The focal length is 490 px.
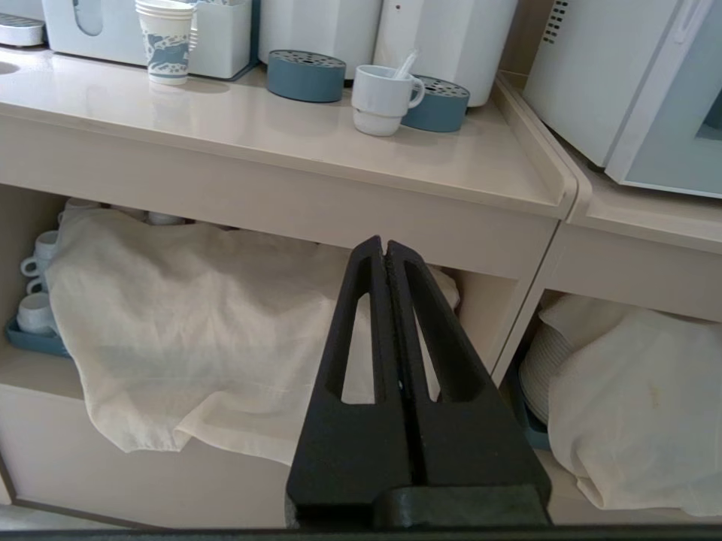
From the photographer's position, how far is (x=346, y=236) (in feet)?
1.936

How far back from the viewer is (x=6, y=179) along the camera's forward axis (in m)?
0.591

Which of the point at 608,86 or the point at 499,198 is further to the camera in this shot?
the point at 608,86

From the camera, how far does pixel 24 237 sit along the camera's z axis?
86.4cm

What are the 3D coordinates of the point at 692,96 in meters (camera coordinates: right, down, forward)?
(0.361, -0.190, 0.552)

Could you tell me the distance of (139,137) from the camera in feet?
1.766

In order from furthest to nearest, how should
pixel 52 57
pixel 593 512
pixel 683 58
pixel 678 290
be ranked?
pixel 593 512, pixel 52 57, pixel 678 290, pixel 683 58

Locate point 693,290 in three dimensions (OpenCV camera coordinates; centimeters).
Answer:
(38.7, 2.3, 58.7)

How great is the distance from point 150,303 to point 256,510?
44.4cm

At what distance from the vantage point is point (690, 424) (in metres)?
0.803

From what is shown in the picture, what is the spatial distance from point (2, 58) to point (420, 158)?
59.7 cm

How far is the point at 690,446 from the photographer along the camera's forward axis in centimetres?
81.4

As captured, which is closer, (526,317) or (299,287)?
(526,317)

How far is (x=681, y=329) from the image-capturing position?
0.746m

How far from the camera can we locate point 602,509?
0.810 metres

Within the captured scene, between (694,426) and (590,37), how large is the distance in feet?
2.035

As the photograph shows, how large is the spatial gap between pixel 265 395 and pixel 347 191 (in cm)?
42.2

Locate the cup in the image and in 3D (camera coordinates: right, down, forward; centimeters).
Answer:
(383, 100), at (2.7, -21.0, 61.3)
